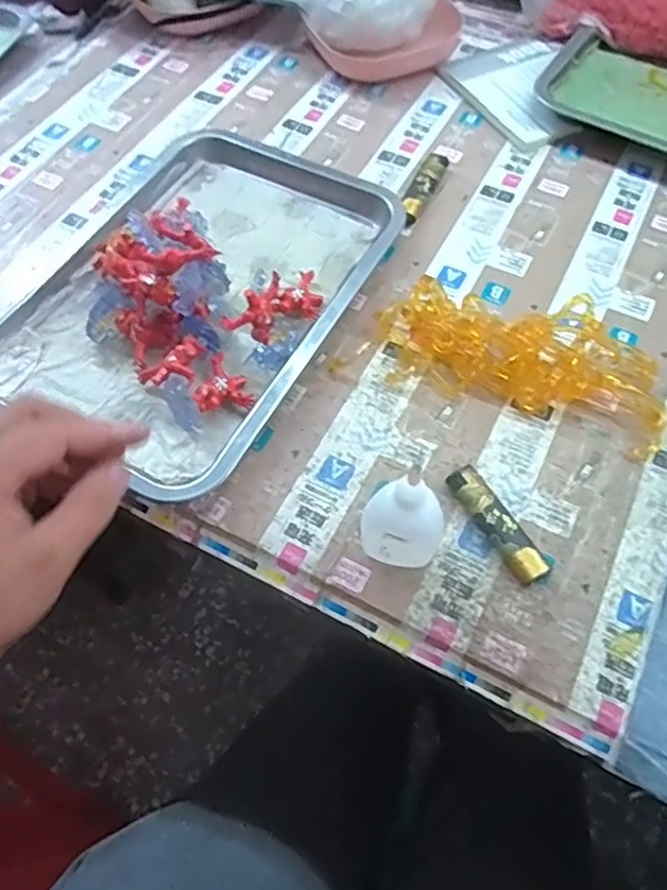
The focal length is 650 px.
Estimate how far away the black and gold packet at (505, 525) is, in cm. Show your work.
Endpoints: (455, 470), (541, 580)
Physical size ≈ 8.3 cm
Size in the image = √((541 - 455)² + (580 - 470)²) = 140 px
Depth = focal length · physical size / size in the image = 650 · 8.3 / 140 = 38.5 cm
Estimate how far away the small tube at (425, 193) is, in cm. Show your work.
Endpoints: (445, 156), (404, 227)
Physical size ≈ 6.7 cm
Size in the image = √((445 - 404)² + (227 - 156)²) = 82 px
Depth = focal length · physical size / size in the image = 650 · 6.7 / 82 = 53.1 cm
